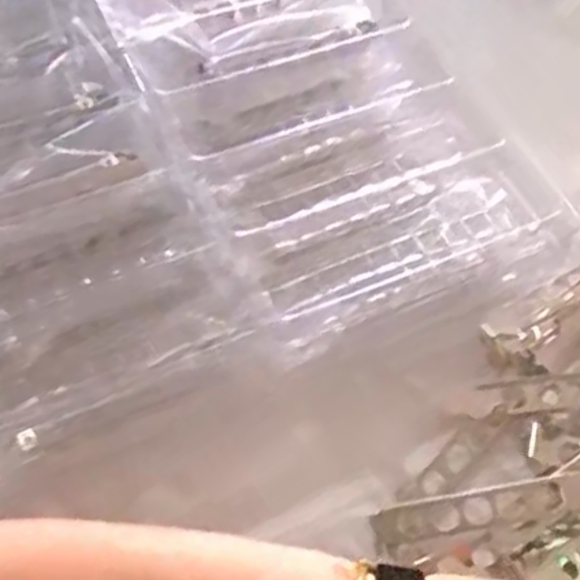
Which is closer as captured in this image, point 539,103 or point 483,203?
point 483,203

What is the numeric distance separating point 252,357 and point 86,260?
105 millimetres

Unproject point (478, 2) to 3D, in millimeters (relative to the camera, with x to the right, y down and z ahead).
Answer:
(134, -206, 584)

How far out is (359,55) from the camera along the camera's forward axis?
507 millimetres

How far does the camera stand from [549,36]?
59.7 centimetres

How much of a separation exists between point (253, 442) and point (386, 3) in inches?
11.12

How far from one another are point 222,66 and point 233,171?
69mm

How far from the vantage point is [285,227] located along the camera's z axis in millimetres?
435

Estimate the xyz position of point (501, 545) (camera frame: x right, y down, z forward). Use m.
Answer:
(0.100, 0.120, 0.381)

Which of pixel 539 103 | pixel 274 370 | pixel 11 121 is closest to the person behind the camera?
pixel 274 370

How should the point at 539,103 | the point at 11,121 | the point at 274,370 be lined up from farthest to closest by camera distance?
1. the point at 539,103
2. the point at 11,121
3. the point at 274,370

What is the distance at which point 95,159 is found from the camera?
0.43 meters

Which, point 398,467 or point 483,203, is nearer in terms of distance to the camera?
point 398,467

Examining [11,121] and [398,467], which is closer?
[398,467]

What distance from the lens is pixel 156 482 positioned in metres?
0.40

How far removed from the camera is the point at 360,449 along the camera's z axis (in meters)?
0.41

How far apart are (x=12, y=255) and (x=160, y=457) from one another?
0.430 feet

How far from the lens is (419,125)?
48.7 cm

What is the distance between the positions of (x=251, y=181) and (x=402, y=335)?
0.12 m

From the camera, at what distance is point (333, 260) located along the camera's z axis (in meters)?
0.43

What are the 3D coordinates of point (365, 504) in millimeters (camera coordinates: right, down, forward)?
(38, 106, 403)

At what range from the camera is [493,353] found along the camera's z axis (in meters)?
0.44

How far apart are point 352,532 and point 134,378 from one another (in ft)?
0.43
